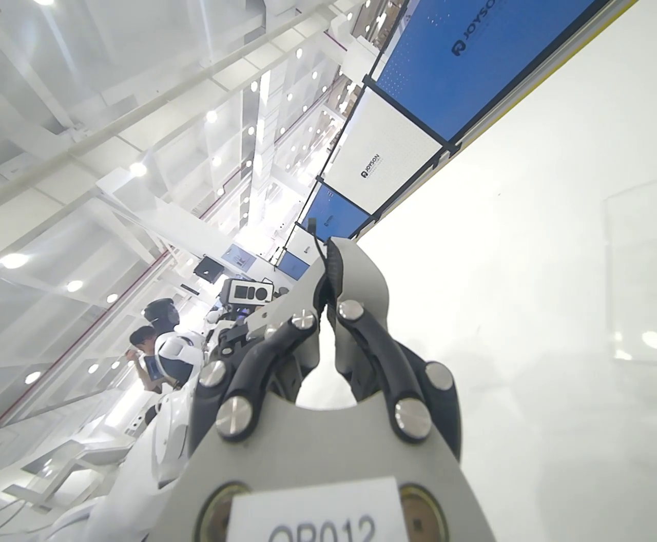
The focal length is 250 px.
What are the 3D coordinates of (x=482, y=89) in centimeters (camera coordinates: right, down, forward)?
(119.4, -133.7, 184.7)

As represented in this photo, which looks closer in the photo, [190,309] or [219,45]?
[219,45]

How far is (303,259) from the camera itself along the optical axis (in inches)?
186.55

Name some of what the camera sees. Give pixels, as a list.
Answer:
- thin black plastic zip tie (313, 232)

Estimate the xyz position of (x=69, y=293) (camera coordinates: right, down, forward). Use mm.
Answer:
(-6439, 874, 5539)

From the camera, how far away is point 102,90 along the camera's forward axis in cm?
431.6

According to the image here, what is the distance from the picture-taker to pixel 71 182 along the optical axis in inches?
170.30

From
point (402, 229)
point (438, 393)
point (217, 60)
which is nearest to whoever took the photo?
point (438, 393)

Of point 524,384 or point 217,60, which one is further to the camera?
point 217,60

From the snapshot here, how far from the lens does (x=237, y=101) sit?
619.1cm

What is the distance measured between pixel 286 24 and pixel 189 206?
562.5cm

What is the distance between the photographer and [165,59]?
15.993 feet

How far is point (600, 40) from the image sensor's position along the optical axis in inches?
10.62

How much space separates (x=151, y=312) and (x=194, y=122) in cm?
546.8

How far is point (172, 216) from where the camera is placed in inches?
202.85

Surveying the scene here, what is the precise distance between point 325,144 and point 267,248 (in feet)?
13.717

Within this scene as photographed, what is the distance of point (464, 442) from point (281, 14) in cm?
892.5

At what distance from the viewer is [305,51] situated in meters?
7.236
